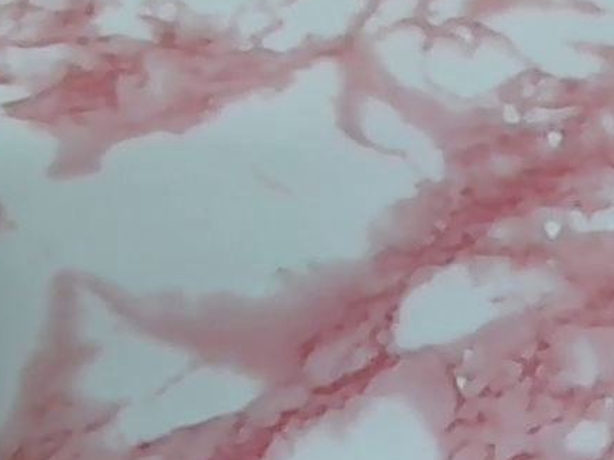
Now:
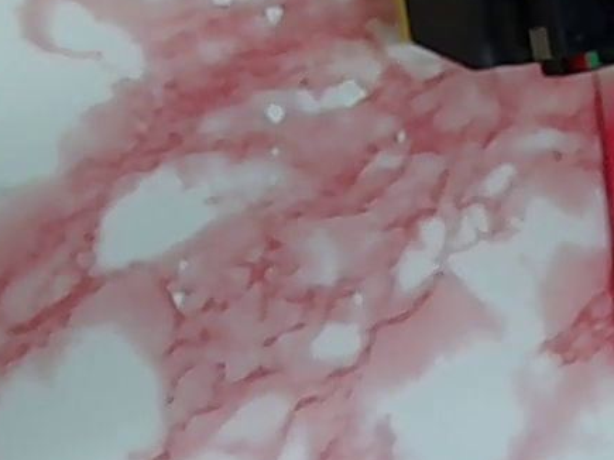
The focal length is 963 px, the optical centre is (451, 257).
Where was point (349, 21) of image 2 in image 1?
out of view
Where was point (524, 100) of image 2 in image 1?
out of view
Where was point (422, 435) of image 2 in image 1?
out of view
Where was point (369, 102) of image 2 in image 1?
out of view
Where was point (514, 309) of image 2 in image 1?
out of view
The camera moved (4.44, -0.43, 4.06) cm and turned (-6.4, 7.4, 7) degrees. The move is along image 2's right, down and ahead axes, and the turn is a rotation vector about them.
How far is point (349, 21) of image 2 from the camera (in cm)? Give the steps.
In image 1: out of view, so can't triangulate
Depth by eye ≈ 32.7 cm
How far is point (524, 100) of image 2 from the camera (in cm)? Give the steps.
In image 1: out of view, so can't triangulate
Depth by eye ≈ 36.1 cm
